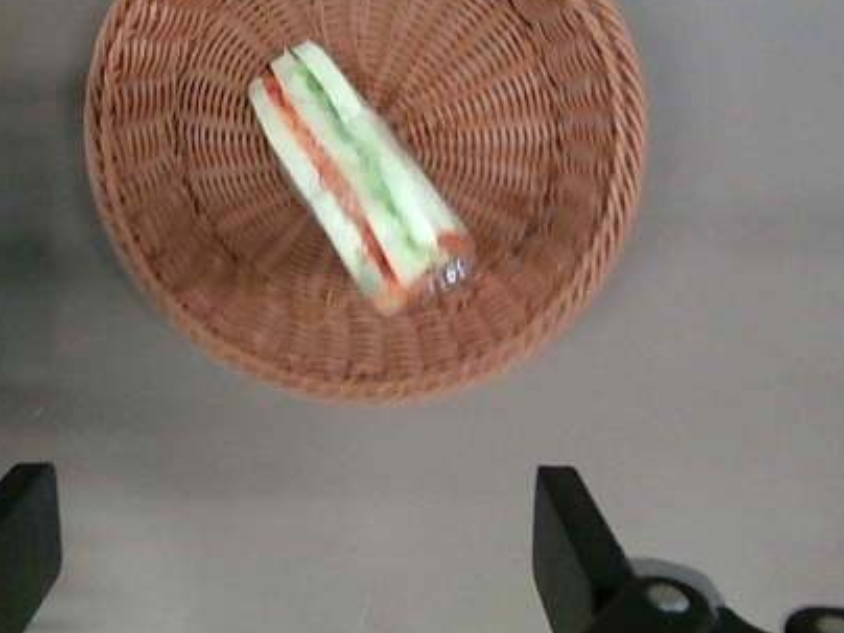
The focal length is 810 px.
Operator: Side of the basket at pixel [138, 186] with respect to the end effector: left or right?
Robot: left
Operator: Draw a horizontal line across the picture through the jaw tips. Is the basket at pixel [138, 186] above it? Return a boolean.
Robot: true
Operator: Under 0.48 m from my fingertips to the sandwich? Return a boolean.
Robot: true
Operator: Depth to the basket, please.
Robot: 0.456 m
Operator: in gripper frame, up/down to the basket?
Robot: 0.020 m up
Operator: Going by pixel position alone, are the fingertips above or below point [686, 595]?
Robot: above
